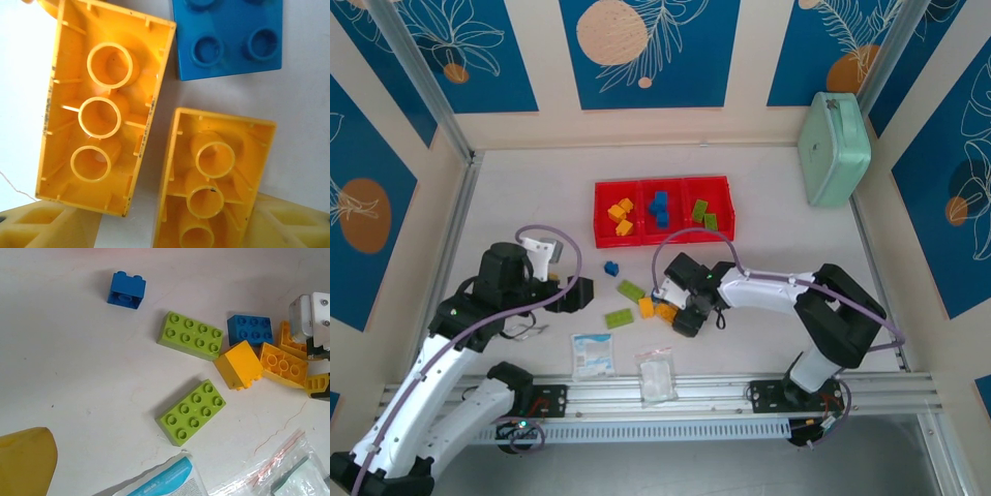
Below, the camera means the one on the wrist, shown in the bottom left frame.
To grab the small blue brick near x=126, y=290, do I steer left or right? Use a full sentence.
Horizontally, the small blue brick near x=126, y=290 is offset from the gripper to the left.

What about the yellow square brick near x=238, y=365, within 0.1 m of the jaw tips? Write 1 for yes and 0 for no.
0

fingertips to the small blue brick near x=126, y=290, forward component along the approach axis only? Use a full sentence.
The approach-axis offset between the TCP and the small blue brick near x=126, y=290 is 19.8 cm.

